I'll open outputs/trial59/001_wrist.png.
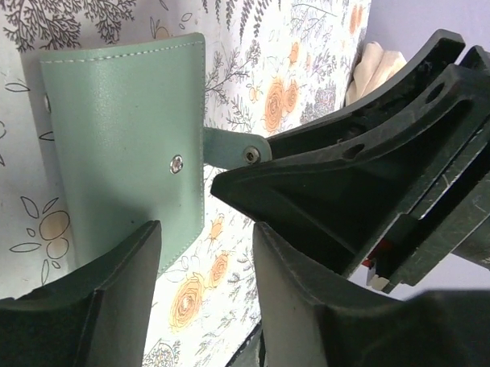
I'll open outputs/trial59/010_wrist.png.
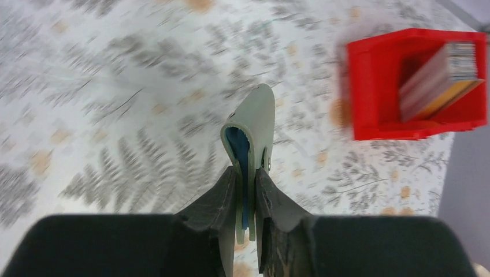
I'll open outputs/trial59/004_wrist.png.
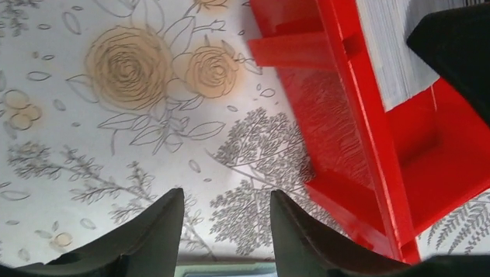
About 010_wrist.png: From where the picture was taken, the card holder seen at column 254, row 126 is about 12.8 centimetres away.
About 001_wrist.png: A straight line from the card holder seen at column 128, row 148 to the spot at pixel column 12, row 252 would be 5.3 centimetres long.
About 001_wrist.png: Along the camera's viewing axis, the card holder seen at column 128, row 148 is 12.2 centimetres out.
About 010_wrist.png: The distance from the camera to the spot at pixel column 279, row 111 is 30.1 centimetres.
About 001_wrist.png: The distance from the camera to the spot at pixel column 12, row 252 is 11.1 centimetres.
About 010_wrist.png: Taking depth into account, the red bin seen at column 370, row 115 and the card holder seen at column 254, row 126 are 22.4 centimetres apart.
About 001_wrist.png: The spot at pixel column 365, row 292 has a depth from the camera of 7.9 centimetres.
